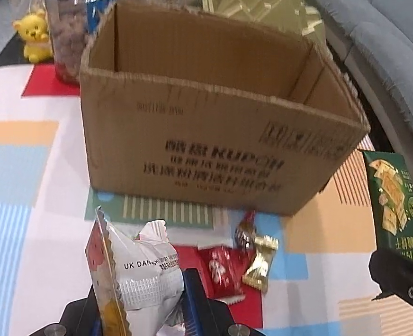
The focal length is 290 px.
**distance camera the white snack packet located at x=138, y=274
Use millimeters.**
83 millimeters

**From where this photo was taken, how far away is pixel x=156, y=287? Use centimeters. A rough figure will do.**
8 centimeters

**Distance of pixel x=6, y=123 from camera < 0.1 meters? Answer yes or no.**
no

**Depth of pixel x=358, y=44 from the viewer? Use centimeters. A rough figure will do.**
111 centimeters

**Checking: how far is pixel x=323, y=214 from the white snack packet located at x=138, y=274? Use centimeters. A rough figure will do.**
33 centimeters

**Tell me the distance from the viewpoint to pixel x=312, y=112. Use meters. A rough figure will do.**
0.21 meters

